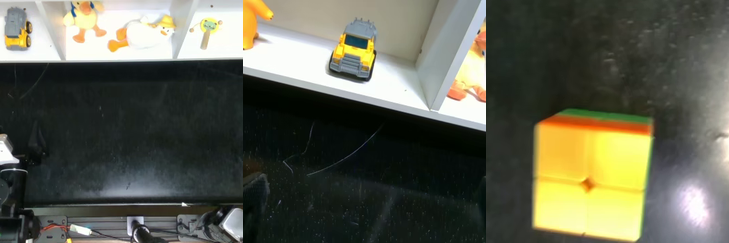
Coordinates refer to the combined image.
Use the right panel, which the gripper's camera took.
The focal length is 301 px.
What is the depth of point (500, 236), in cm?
20.9
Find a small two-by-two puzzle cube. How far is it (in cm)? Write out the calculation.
Location: (591, 175)
Edges: (534, 167), (646, 180)
Size in the image = √((646 - 534)² + (180 - 167)²) = 113 px
Actual size ≈ 5.3 cm
Depth = focal length × actual size / size in the image = 301 × 5.3 / 113 = 14.1 cm
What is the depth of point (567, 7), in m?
0.17
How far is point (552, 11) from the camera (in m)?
0.17
